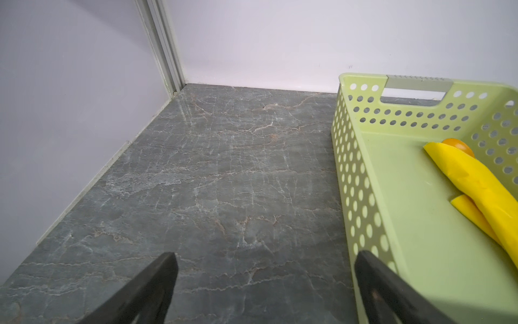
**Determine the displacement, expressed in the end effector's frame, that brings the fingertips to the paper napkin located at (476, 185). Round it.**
It's 0.23 metres to the right, 0.02 metres down and 0.10 metres forward.

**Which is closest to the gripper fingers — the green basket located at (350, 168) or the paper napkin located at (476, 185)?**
the green basket

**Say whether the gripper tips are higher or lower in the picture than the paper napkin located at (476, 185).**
The gripper tips are lower in the picture.

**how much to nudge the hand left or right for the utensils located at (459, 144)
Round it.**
It's 0.25 metres to the right.

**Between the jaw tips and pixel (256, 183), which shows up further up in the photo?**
Pixel (256, 183) is further up in the photo.

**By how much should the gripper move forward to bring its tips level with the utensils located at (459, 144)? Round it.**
Something like 0.15 metres.

